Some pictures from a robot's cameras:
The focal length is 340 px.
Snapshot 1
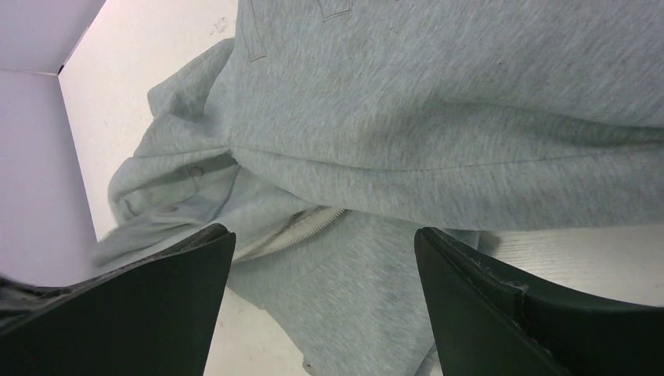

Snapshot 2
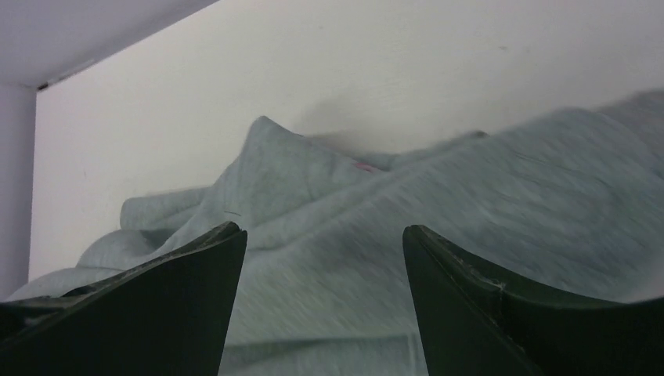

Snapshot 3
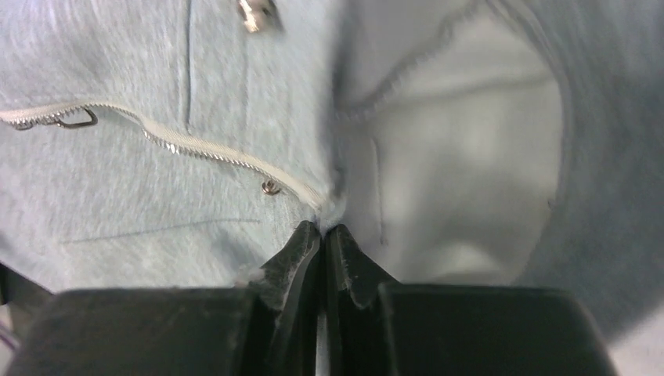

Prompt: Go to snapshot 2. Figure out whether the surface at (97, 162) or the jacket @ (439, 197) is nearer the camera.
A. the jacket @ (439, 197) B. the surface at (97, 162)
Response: A.

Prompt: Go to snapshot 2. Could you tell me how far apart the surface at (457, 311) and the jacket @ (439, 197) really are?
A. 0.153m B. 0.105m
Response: A.

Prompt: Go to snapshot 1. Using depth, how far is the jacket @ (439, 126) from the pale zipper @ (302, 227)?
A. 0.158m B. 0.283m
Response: A.

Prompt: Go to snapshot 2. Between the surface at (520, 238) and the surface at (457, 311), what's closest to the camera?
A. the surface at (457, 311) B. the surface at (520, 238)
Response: A.

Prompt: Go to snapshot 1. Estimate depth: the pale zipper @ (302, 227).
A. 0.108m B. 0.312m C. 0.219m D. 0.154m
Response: B.

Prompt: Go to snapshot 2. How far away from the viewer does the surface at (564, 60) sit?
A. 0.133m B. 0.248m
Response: B.

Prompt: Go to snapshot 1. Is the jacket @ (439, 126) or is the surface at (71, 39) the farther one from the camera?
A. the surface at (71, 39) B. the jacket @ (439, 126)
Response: A.

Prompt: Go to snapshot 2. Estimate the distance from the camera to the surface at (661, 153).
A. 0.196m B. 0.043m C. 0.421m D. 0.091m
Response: A.

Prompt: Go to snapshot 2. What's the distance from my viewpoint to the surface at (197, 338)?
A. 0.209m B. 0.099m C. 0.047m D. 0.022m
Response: B.

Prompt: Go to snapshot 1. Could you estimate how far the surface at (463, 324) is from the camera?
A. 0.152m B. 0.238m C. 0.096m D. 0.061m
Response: C.

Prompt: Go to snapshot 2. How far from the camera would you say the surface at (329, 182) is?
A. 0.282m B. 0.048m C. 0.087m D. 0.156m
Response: A.

